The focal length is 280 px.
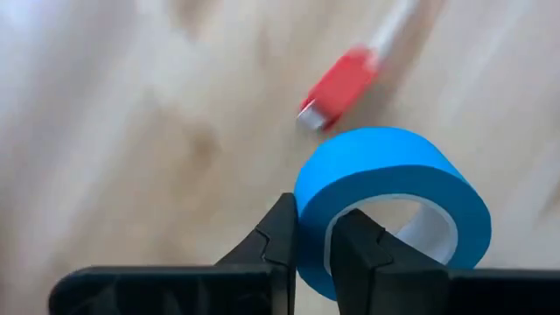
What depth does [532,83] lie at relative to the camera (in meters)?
0.136

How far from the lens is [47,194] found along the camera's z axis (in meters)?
0.142

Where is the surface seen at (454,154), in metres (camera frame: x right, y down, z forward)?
(0.085, -0.003, 0.138)

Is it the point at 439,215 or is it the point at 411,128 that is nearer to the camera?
the point at 439,215

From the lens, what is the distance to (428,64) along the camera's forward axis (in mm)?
136

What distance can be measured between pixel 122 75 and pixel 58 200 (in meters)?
0.072

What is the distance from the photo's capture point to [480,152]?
0.453 feet

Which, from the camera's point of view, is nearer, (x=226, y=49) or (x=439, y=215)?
(x=439, y=215)

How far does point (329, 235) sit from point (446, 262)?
37mm

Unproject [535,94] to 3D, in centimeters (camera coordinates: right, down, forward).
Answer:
(12.3, -3.2, 13.6)

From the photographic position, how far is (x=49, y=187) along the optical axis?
0.142 m

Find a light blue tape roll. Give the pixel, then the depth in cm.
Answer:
(389,188), 7.4 cm

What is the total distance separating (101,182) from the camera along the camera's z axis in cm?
14.1

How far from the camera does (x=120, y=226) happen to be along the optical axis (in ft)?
0.467

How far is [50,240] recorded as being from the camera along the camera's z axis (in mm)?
143

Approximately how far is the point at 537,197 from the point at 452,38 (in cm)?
8.9
